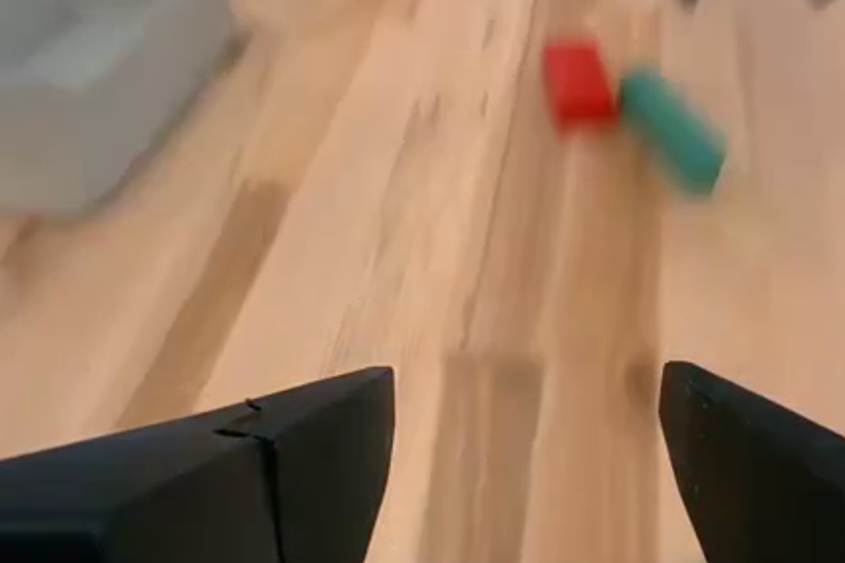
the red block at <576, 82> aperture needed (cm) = 3.5
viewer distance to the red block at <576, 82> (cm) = 33.8
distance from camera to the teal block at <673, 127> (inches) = 11.8
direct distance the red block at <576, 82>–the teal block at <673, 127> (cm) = 6.4
